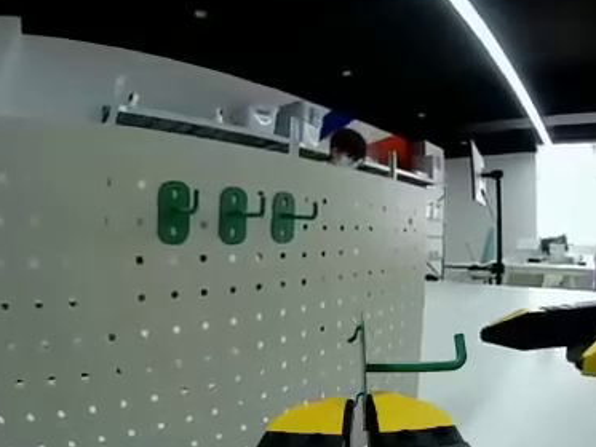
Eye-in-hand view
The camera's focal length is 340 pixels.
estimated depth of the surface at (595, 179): 361.3 centimetres.
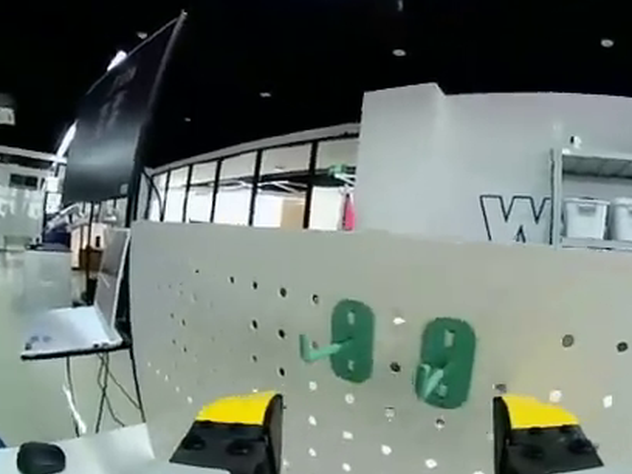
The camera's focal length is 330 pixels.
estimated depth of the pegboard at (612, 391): 8.2 centimetres.
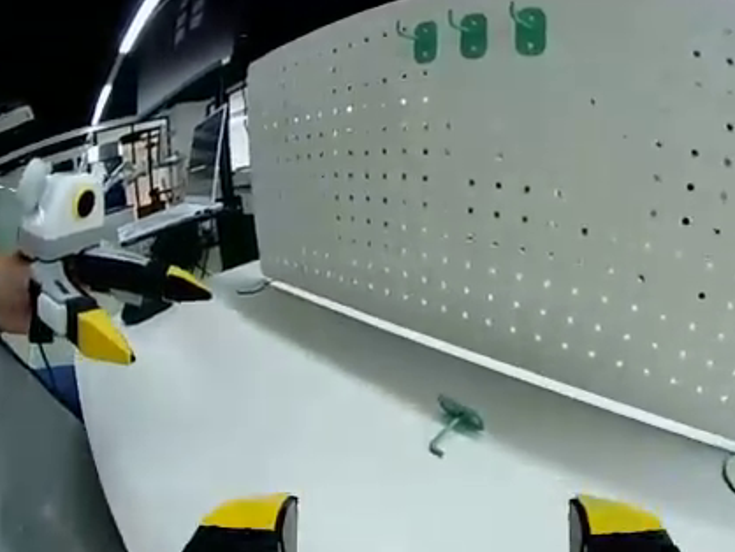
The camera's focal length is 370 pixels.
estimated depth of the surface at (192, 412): 31.3 centimetres.
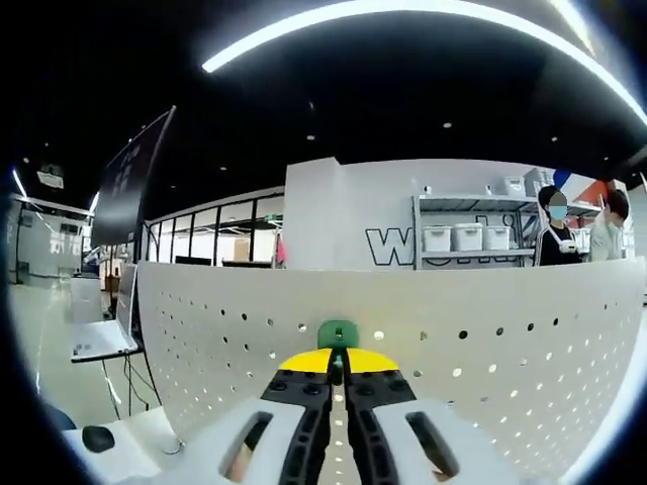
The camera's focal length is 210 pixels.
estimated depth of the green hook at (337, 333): 11.9 centimetres.
